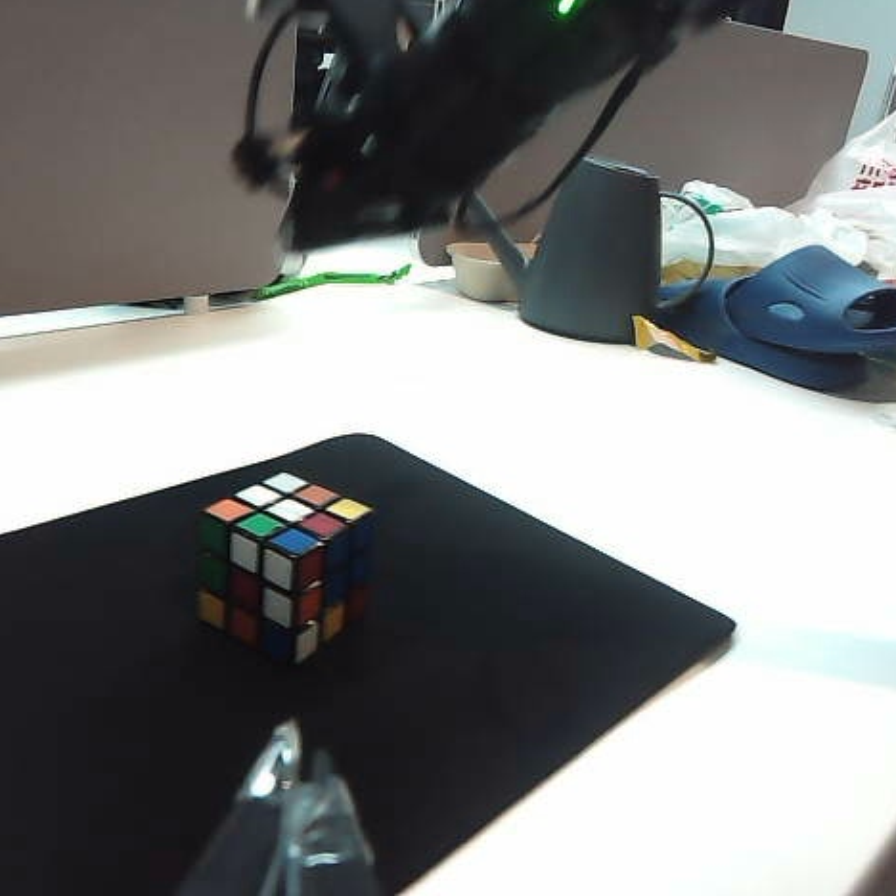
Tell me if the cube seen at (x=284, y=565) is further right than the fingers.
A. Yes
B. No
B
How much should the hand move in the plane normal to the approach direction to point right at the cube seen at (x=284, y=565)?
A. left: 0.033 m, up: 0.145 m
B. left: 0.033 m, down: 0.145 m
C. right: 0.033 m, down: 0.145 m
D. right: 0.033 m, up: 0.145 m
B
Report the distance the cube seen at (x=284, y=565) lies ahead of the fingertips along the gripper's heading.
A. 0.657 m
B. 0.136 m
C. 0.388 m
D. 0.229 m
D
